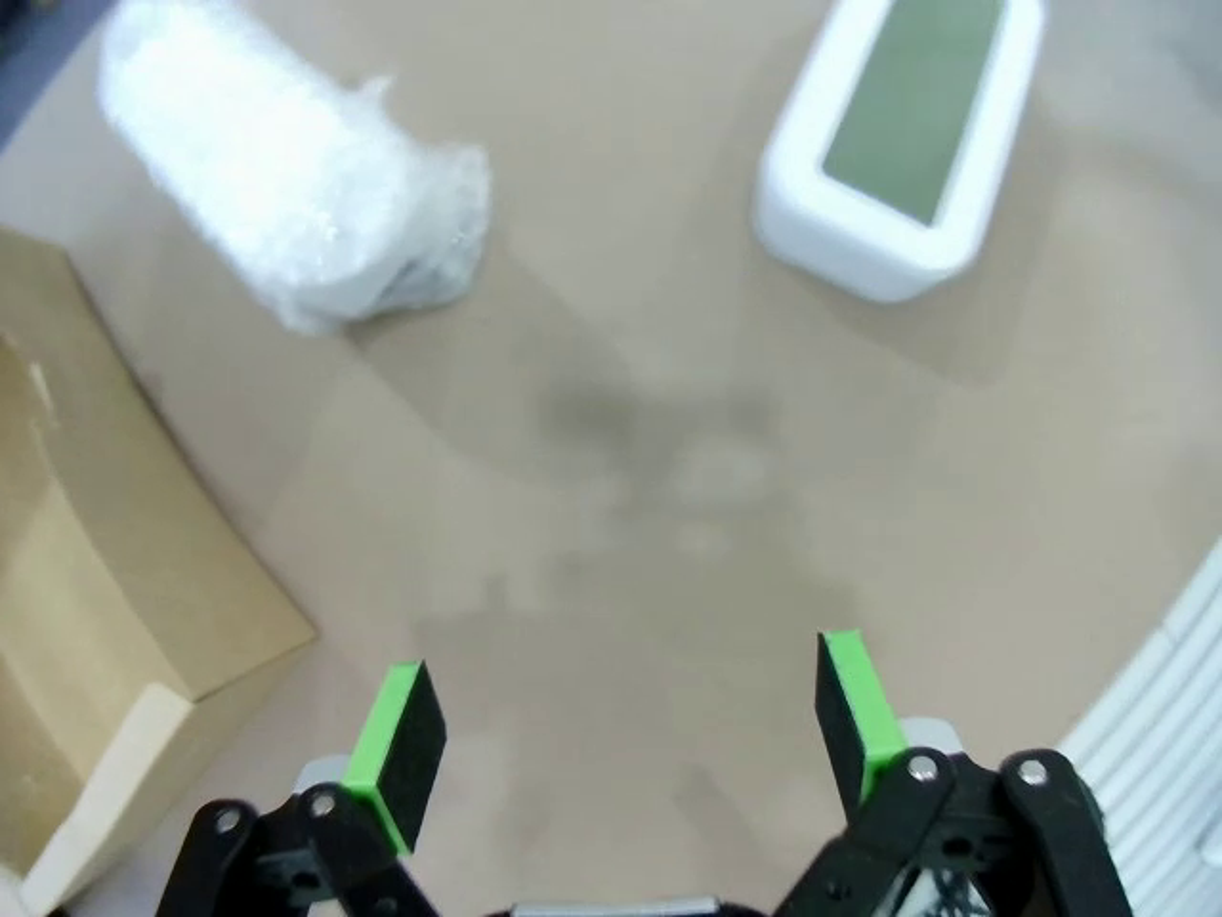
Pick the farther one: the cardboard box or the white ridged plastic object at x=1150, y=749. The white ridged plastic object is deeper.
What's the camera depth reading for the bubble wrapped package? Estimated at 161 mm.
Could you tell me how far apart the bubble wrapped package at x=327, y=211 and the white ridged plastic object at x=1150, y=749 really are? I get 552 mm.
